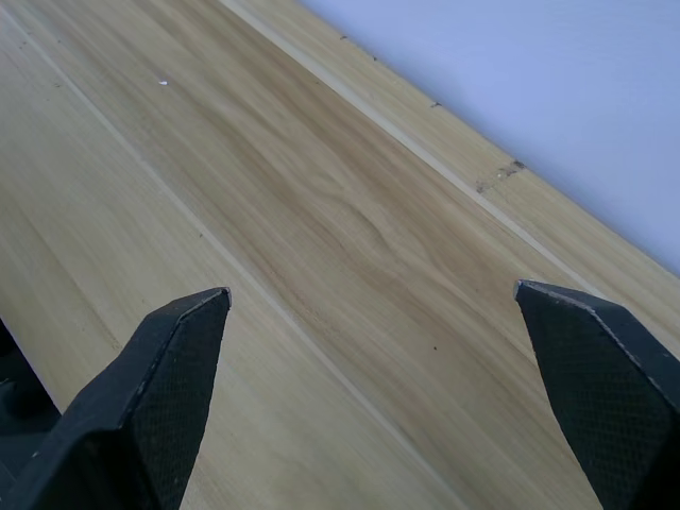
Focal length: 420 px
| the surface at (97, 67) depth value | 26.2 cm. |
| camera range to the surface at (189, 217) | 21.4 cm. |
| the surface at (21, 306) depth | 18.1 cm. |
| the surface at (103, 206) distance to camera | 21.0 cm. |
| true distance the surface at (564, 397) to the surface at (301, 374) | 12.1 cm. |
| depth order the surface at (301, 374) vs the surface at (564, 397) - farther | The surface at (301, 374). |
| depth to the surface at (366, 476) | 16.6 cm. |
